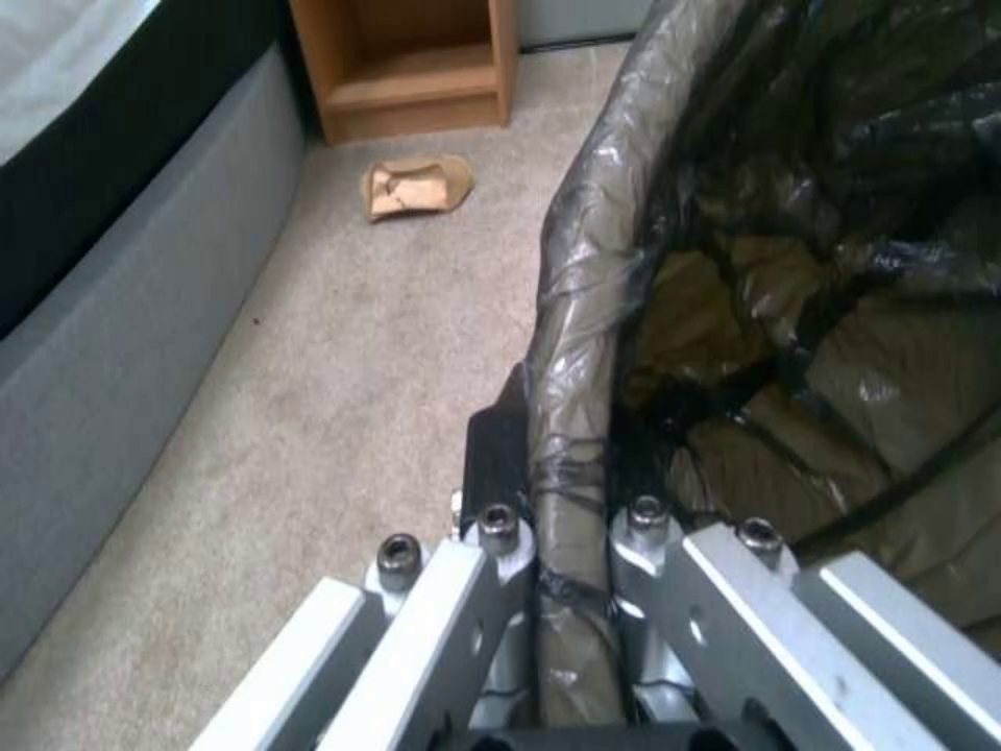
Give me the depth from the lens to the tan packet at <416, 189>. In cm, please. It's roughly 94 cm from the lens.
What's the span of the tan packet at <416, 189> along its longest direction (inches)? Approximately 8 in.
